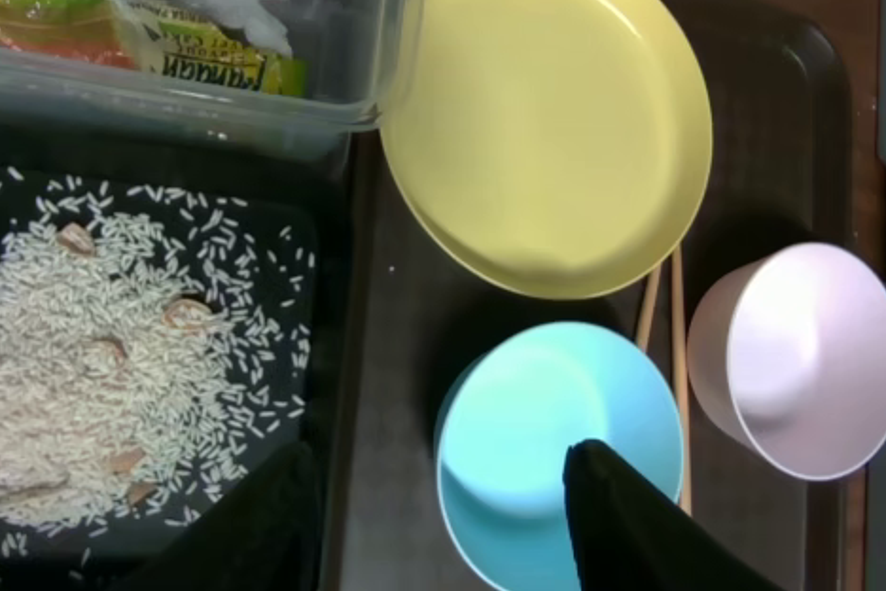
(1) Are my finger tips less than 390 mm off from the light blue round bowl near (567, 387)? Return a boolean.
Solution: true
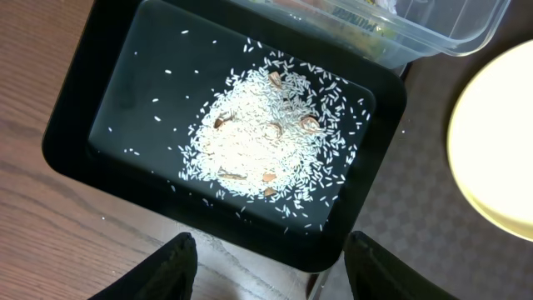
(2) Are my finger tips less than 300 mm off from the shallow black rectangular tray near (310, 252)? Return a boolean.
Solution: true
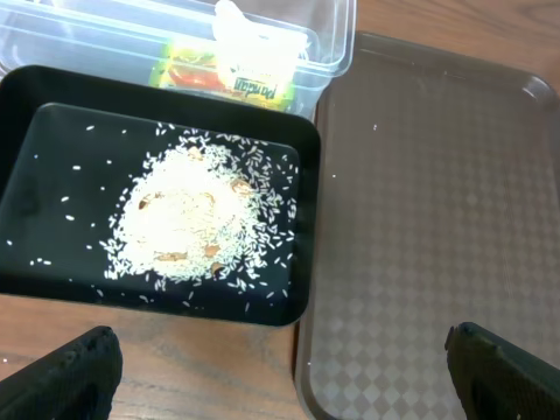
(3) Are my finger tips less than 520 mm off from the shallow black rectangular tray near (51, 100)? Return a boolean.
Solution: true
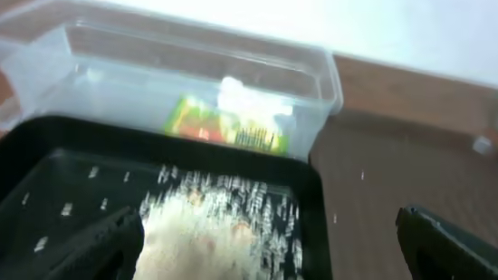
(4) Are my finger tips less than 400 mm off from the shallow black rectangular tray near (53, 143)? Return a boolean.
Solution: true
